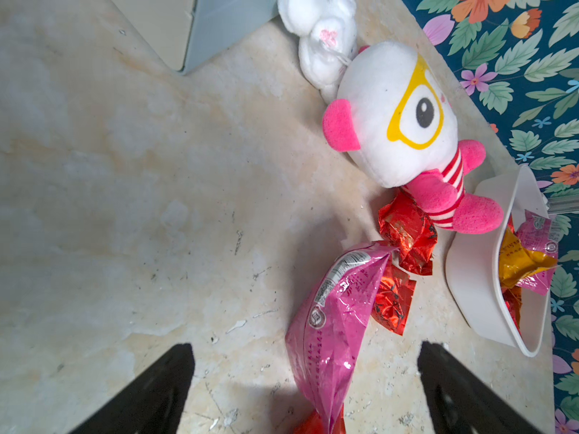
How far should I advance the hand so its fingertips are level with the pink tea bag at (330, 321)?
About 5.5 cm.

By how much should the gripper move forward to bring its tips level with the plush doll at (391, 121)?
About 12.6 cm.

lateral delta fingertips to the plush doll at (391, 121)
Right 5.8 cm.

Robot, how far forward along the gripper's pointing direction is the red sachet at (408, 229) from your fingertips?
About 14.8 cm.

Based on this wrist cam shot, is the red sachet at (408, 229) left of where the TCP is now? (yes/no)
No.

